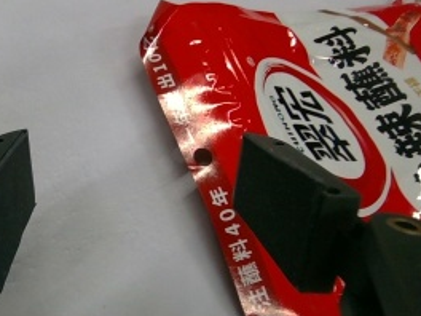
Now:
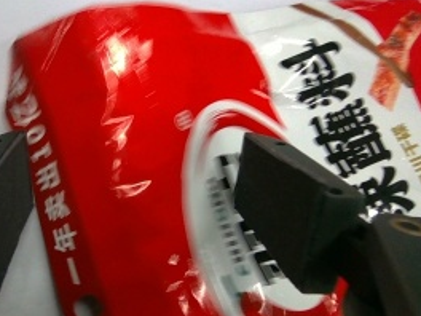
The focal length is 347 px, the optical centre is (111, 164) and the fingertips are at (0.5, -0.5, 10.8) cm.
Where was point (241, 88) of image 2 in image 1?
[286, 52]
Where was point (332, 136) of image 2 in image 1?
[358, 85]
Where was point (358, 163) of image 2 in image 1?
[381, 102]
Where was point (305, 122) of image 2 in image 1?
[336, 76]
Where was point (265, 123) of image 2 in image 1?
[307, 75]
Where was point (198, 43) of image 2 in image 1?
[254, 25]
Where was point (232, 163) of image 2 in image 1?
[285, 92]
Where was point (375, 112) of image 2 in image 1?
[390, 70]
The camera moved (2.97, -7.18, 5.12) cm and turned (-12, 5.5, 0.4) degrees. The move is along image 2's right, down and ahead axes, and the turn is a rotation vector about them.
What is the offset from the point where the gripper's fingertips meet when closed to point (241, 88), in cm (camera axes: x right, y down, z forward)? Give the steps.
In image 1: (286, 52)
Lens distortion: small
With the camera's turn undone = (286, 52) rotated by (12, -5.5, -0.4) degrees = (259, -29)
Disparity in y = -29 − 88 = -117 px
Pixels from centre = -29 − 164 = -193 px
Depth = (focal length × move down − pixels from centre × move ahead) / disparity = (347 × (-7.18) − (-193) × 5.12) / (-117) = (-2491.46 − (-988.16)) / (-117) = -1503.3 / (-117) = 12.8 cm
Right of the camera = (x − centre x) × depth / focal length = (241 − 111) × 12.8 / 347 = 4.8 cm
Down from the camera = (y − centre y) × depth / focal length = (88 − 164) × 12.8 / 347 = -2.8 cm
Offset = (right, down, depth) − fingertips = (4.8, -2.8, 12.8) − (0.5, -0.5, 10.8) = (4.3, -2.3, 2.0) cm
Between the fingers? no
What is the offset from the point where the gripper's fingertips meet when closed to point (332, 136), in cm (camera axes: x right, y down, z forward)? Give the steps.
In image 1: (358, 85)
Lens distortion: small
With the camera's turn undone = (358, 85) rotated by (12, -5.5, -0.4) degrees = (325, 10)
Disparity in y = 10 − 136 = -126 px
Pixels from centre = 10 − 164 = -154 px
Depth = (focal length × move down − pixels from centre × move ahead) / disparity = (347 × (-7.18) − (-154) × 5.12) / (-126) = (-2491.46 − (-788.48)) / (-126) = -1702.98 / (-126) = 13.5 cm
Right of the camera = (x − centre x) × depth / focal length = (332 − 111) × 13.5 / 347 = 8.6 cm
Down from the camera = (y − centre y) × depth / focal length = (136 − 164) × 13.5 / 347 = -1.1 cm
Offset = (right, down, depth) − fingertips = (8.6, -1.1, 13.5) − (0.5, -0.5, 10.8) = (8.1, -0.6, 2.7) cm
Between the fingers? no
